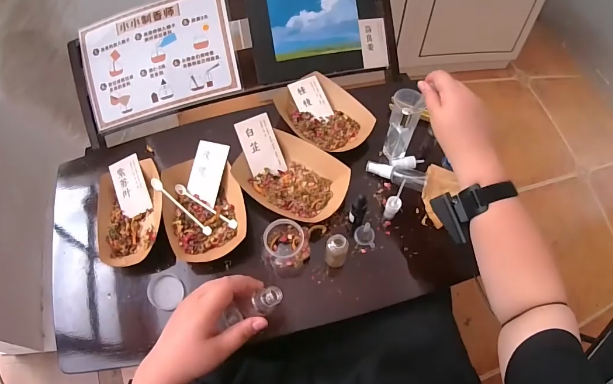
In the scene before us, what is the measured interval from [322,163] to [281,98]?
154 millimetres

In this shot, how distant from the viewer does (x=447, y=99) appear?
40.5cm

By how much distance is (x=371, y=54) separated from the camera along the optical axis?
0.678m

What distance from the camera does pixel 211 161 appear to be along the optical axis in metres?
0.554

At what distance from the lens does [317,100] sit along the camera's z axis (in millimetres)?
632

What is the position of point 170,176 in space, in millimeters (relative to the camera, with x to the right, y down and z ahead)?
(-222, -27, 558)

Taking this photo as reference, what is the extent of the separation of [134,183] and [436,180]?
0.499m

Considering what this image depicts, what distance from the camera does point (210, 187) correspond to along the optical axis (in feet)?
1.803

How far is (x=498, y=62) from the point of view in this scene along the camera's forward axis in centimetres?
156.4

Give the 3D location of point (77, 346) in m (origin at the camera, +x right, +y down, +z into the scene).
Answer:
(-0.364, 0.235, 0.440)

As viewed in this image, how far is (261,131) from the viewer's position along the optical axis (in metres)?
0.572

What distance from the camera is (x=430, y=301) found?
19.85 inches

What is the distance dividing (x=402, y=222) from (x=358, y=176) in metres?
0.107

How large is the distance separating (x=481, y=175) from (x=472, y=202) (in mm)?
34

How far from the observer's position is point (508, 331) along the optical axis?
1.120 feet

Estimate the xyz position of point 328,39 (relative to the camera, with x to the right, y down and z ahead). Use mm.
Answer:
(39, -298, 655)
